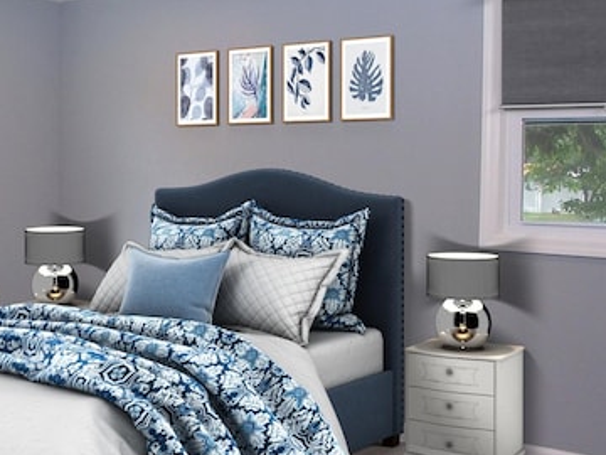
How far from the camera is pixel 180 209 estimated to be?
5511mm

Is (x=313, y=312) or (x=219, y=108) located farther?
(x=219, y=108)

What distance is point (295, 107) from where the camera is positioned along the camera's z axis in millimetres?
5183

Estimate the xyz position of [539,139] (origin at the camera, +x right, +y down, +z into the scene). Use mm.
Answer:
(1067, -399, 4567)

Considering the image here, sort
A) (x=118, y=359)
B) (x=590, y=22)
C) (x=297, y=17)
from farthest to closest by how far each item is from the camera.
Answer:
(x=297, y=17) > (x=590, y=22) > (x=118, y=359)

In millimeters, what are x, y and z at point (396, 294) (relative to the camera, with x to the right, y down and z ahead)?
(445, 318, 4786)

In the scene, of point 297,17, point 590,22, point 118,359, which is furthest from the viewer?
point 297,17

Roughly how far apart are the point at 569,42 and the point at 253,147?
177 cm

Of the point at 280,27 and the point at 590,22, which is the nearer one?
the point at 590,22

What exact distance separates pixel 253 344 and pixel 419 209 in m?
1.24

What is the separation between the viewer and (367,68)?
4929 millimetres

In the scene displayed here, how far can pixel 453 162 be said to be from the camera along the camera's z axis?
470 cm

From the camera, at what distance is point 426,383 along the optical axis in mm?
4367

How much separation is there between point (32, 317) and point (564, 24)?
256 cm

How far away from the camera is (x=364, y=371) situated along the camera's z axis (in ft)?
15.1

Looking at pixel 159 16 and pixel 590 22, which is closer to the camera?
pixel 590 22

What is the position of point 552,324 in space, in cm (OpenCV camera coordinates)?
(110, 43, 445)

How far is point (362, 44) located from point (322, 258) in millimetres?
1142

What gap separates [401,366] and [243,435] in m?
1.63

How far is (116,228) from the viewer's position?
19.4ft

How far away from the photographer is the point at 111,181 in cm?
591

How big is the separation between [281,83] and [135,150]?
3.56ft

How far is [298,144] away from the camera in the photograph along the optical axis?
17.0 feet
